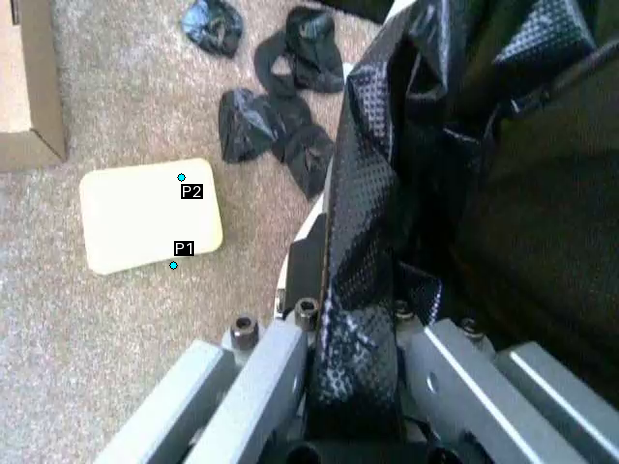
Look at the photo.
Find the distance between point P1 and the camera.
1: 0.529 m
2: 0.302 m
2
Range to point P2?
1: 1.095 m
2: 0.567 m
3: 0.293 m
3
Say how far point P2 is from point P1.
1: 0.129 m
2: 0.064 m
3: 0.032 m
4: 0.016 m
2
